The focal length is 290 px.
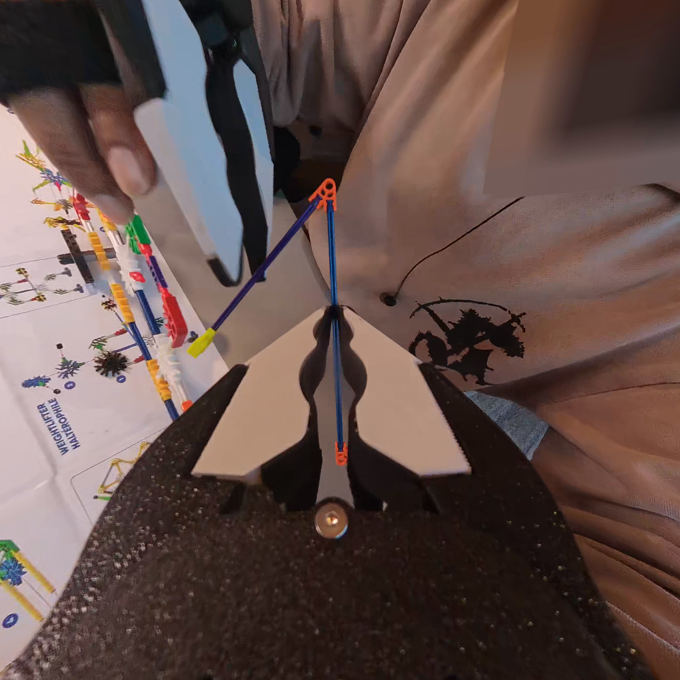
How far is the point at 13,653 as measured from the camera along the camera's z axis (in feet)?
0.572

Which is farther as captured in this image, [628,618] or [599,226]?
[599,226]

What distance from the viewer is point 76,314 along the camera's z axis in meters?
0.252

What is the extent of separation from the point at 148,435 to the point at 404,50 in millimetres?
424

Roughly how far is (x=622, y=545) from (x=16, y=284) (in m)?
0.527

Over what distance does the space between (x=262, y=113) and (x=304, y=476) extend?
0.576ft

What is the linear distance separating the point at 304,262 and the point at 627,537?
408 millimetres

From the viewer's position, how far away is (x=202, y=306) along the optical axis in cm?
30.6

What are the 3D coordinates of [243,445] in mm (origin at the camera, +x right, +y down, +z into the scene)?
(-24, 26, 70)

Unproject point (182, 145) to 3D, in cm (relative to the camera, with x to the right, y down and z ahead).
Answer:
(-5.5, -6.8, 10.1)

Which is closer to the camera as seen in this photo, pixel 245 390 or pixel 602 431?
pixel 245 390

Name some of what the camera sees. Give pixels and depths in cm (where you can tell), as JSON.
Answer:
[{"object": "tan shirt", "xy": [476, 217], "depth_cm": 27.1}, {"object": "orange connector", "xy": [326, 193], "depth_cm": 14.2}, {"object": "orange clip", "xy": [341, 454]}, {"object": "thin blue rod", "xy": [333, 257], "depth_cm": 15.5}, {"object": "printed instruction sheet", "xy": [55, 423], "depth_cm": 22.1}, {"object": "darker blue rod", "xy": [262, 268], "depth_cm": 14.9}]

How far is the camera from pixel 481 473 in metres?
0.064

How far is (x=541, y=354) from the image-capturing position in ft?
0.929

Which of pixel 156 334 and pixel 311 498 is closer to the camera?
pixel 156 334

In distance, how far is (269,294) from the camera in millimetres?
350

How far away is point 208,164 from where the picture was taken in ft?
0.356

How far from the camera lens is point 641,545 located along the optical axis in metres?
0.204
